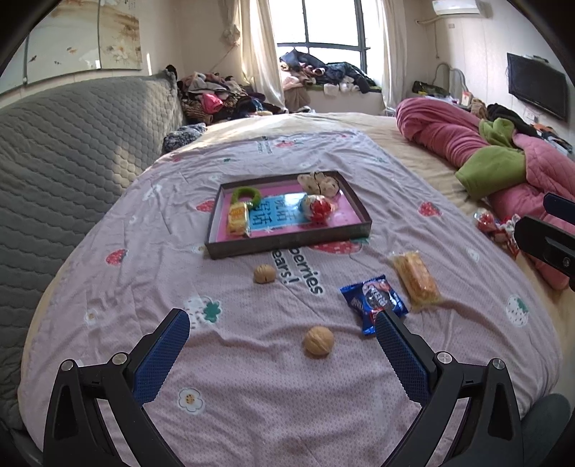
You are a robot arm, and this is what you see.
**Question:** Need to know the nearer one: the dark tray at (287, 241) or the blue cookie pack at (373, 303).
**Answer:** Should be the blue cookie pack.

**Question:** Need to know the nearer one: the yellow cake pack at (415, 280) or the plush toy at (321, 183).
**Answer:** Should be the yellow cake pack.

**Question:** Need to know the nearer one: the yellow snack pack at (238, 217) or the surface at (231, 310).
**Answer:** Should be the surface at (231, 310).

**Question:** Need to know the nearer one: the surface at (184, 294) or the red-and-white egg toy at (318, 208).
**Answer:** Should be the surface at (184, 294).

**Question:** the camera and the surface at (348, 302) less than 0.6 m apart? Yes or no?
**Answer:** Yes

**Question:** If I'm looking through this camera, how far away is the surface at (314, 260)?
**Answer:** That's 14.3 in.

